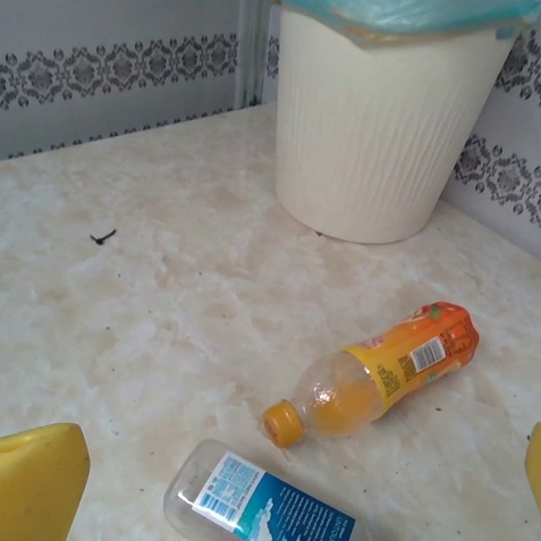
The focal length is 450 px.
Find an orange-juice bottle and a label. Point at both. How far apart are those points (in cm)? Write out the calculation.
Orange-juice bottle: at (348, 388), depth ≈ 33.6 cm
Label: at (434, 340), depth ≈ 37.5 cm
Difference in the image plane ≈ 8.2 cm
Depth difference = 37.5 - 33.6 = 3.9 cm
Straight-line distance = sqrt(difference in the image plane^2 + depth difference^2) = sqrt(8.2^2 + 3.9^2) = 9.1 cm
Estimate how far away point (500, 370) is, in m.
0.44
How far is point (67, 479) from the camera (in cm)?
8.7
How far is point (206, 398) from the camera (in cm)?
37.0
